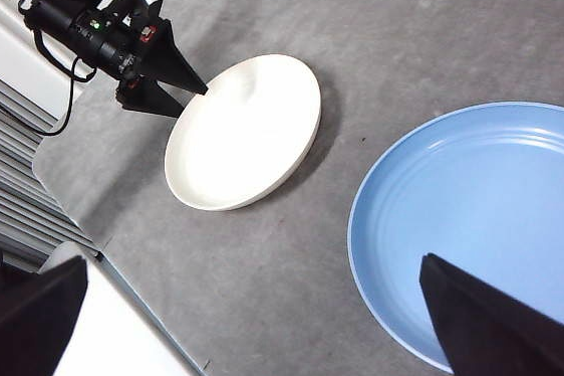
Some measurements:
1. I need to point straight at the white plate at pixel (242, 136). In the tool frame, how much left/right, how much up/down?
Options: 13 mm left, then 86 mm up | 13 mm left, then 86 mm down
13 mm left, then 86 mm down
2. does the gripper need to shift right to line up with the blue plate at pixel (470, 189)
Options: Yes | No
Yes
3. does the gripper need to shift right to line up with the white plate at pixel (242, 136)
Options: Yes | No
No
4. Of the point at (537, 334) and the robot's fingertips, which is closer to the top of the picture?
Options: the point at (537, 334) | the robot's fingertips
the robot's fingertips
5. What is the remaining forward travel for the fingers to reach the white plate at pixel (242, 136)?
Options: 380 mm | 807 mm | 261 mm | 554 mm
380 mm
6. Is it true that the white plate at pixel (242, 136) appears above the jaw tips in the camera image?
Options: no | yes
yes
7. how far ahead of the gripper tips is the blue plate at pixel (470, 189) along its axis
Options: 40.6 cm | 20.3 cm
20.3 cm
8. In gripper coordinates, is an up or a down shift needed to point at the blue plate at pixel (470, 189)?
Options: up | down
down
